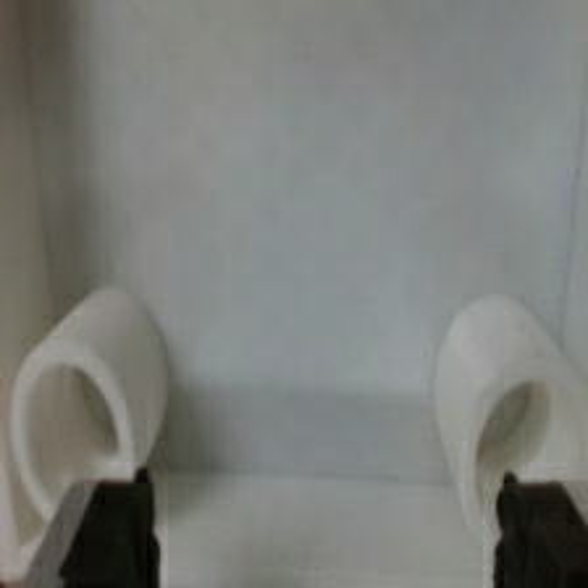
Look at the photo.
depth at the surface at (339,179) (m) = 0.115
the surface at (371,311) depth from viewpoint (m) = 0.120
farther-by the surface at (19,389) vs the surface at (59,534) (m) = 0.031
the surface at (392,326) distance from lens (m) = 0.120
depth of the surface at (43,287) (m) = 0.120
the surface at (106,305) depth (m) = 0.115
